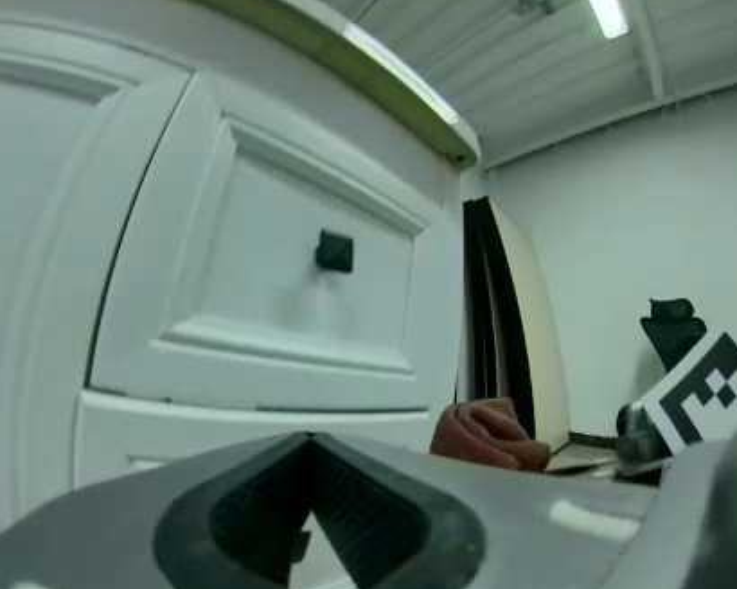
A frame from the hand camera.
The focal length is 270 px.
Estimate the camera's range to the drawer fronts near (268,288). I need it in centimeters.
Approx. 18 cm

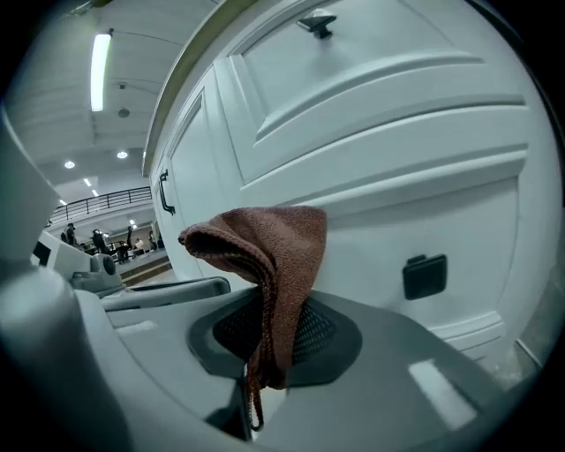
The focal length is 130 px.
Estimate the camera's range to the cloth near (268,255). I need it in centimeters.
Approx. 8 cm

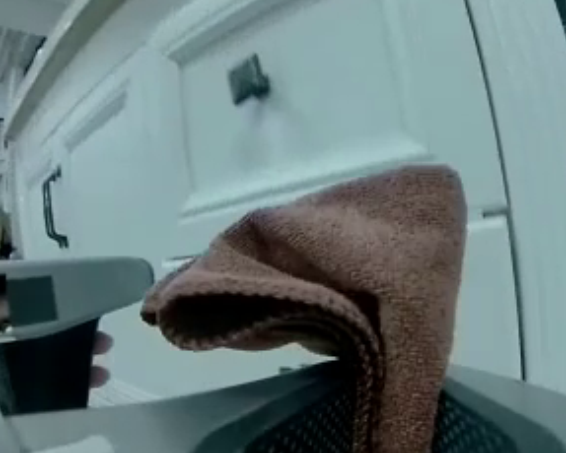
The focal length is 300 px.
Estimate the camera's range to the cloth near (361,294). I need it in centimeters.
Approx. 8 cm

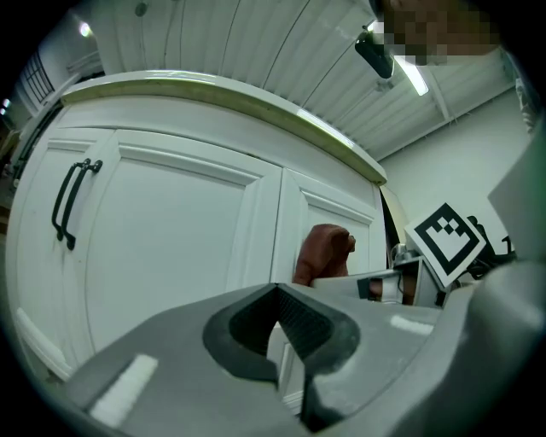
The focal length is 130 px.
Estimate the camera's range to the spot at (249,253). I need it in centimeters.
Approx. 15 cm

